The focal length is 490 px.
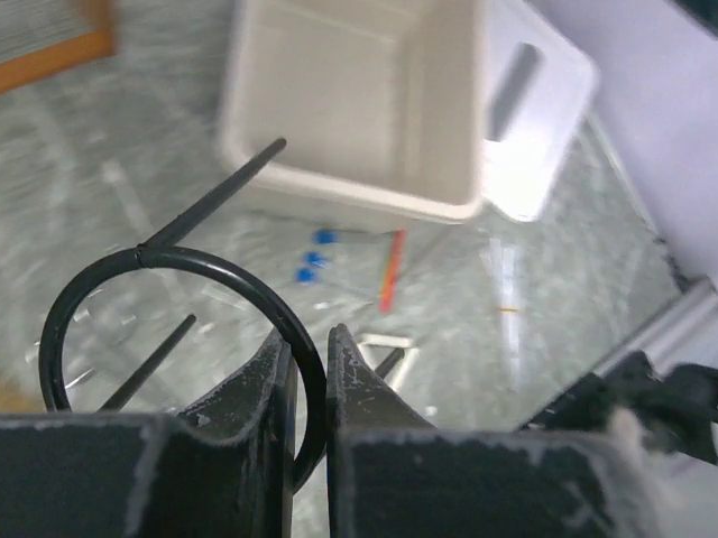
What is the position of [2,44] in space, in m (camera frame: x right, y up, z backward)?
(-0.315, 0.199, -0.412)

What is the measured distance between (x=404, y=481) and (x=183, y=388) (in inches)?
16.88

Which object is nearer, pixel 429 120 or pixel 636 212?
pixel 429 120

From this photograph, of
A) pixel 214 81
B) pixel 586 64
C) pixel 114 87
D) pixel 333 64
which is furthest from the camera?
pixel 586 64

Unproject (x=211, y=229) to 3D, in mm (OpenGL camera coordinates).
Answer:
(-140, 38, -455)

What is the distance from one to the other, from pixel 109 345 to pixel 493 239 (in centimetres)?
42.4

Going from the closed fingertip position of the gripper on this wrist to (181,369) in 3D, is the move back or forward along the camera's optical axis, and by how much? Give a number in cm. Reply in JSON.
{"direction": "forward", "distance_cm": 27.3}

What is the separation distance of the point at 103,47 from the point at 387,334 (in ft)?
1.261

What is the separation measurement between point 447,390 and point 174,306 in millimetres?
292

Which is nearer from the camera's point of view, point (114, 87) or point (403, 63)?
point (114, 87)

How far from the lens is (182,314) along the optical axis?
431 millimetres

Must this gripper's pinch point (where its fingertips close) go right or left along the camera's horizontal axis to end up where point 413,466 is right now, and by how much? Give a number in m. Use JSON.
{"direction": "right", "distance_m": 0.016}

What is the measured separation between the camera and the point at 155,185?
442 millimetres

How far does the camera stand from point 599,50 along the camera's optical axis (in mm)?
695

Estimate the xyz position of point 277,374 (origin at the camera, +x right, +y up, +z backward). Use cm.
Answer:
(-1.7, -2.2, -9.9)

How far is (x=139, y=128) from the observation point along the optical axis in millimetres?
446

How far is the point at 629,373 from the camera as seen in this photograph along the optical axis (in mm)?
591

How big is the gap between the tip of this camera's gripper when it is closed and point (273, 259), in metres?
0.333

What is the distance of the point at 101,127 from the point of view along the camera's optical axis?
43.3cm

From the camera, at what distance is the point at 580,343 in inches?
23.81

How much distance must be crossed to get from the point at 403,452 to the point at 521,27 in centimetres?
72.7

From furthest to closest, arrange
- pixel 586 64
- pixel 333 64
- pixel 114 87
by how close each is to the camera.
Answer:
pixel 586 64 > pixel 333 64 > pixel 114 87

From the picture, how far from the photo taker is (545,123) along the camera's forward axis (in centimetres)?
62.8

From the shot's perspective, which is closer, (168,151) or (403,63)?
(168,151)

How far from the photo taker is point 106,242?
1.366 ft

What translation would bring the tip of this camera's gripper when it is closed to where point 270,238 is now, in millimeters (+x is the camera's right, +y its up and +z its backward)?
(-75, 49, -327)

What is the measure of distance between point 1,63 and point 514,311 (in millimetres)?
562
